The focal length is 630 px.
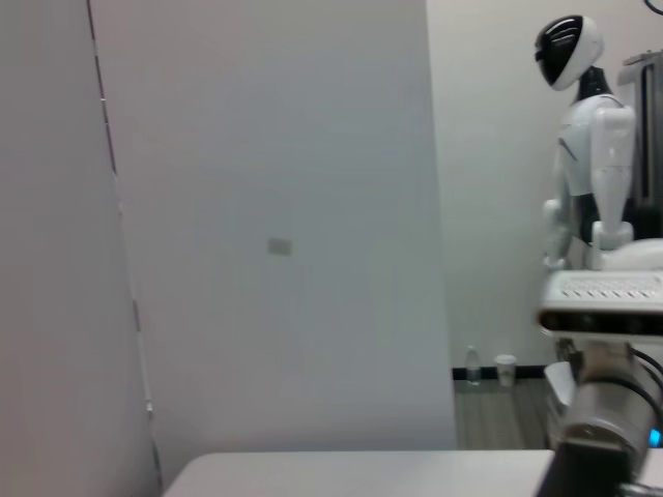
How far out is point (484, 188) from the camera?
255.4 centimetres

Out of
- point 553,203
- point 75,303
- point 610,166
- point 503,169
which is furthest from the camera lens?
point 503,169

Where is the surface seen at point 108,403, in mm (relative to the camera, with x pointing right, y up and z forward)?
(-246, -174, 725)

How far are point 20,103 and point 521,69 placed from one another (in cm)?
219.8

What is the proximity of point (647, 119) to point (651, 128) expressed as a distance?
27 mm

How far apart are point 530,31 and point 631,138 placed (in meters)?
0.940

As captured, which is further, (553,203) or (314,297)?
(553,203)

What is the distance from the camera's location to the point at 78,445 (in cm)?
64.0

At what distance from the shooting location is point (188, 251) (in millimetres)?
787

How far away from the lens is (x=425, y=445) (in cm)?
80.4

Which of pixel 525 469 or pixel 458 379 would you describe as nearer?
pixel 525 469

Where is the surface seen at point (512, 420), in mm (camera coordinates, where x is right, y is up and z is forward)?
(708, -642, 2398)

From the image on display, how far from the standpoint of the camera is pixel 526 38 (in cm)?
241.3

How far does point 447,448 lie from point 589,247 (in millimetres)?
1155

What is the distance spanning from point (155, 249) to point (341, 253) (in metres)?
0.233

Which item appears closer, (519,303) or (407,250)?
(407,250)

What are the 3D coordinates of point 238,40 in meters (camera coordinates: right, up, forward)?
(-0.099, 0.243, 0.732)

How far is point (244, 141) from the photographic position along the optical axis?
2.469 ft

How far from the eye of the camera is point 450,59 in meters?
2.461

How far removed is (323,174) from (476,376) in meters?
2.230

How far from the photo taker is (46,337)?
1.941ft

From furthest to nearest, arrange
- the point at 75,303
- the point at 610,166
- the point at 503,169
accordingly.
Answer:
the point at 503,169 → the point at 610,166 → the point at 75,303

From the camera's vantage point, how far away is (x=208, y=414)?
82.8 cm
